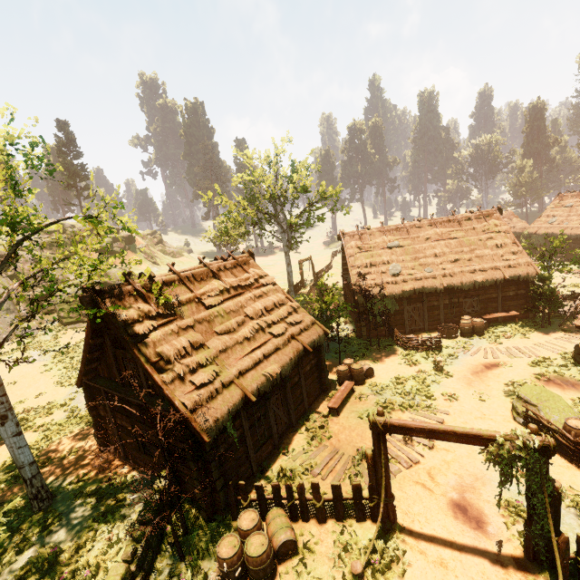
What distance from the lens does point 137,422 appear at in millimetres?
11375

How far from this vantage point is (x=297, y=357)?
13102 mm

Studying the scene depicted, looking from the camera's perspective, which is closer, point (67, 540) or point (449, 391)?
point (67, 540)

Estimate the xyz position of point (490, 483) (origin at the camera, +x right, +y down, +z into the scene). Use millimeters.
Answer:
(6511, 6276, 9406)

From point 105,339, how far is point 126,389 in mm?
2152

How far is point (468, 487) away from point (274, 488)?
6.37m

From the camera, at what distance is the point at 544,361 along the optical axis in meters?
15.1

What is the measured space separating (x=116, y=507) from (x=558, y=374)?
65.3 feet

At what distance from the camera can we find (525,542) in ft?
24.8

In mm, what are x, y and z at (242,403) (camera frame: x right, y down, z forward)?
(-1670, 3992, 10180)

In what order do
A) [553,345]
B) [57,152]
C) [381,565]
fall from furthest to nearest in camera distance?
[57,152], [553,345], [381,565]

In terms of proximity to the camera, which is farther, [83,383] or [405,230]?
[405,230]

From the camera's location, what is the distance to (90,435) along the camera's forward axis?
15.3m

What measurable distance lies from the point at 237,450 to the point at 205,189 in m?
70.5

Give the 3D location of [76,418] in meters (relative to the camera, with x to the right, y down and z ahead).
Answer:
(-12.66, 7.61, 17.20)

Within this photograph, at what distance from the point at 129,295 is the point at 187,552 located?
843cm

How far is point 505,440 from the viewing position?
6566 millimetres

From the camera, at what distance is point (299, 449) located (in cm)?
1200

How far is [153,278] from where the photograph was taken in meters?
11.7

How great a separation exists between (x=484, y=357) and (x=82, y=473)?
21065 millimetres

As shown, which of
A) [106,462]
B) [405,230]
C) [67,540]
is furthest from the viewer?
[405,230]

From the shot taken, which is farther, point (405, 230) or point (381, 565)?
point (405, 230)

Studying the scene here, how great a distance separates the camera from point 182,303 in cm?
1180
